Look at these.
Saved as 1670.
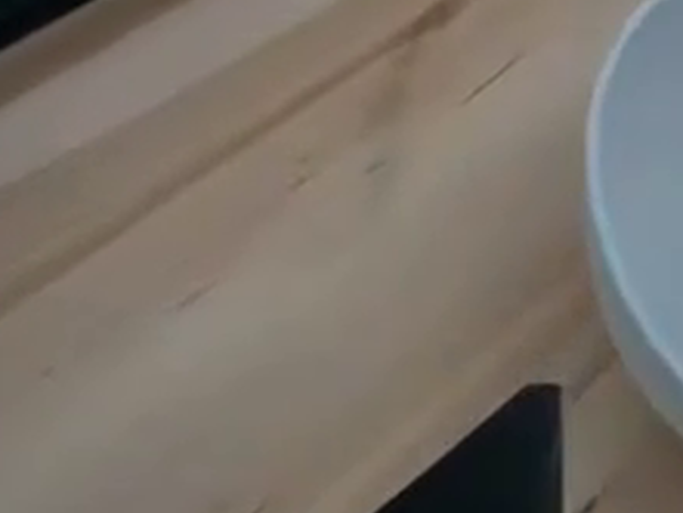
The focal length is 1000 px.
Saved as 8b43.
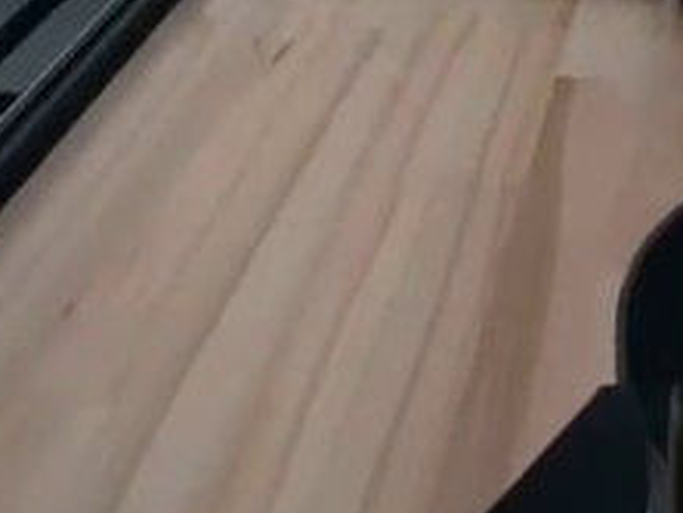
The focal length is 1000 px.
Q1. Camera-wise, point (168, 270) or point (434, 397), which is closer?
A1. Point (434, 397)

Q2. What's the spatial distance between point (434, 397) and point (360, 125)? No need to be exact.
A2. 0.20 m

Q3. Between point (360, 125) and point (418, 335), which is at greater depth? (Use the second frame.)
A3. Point (360, 125)

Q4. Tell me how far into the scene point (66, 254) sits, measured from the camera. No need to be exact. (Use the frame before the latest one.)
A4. 0.27 m

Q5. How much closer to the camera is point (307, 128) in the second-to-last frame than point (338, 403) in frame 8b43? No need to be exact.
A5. 0.14 m

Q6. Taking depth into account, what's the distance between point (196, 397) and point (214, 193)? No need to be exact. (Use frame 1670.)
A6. 0.06 m

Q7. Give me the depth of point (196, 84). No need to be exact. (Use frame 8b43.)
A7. 0.61 m

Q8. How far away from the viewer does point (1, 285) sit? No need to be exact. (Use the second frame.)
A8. 0.50 m

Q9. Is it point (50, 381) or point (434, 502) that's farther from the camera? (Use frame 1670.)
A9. Point (50, 381)

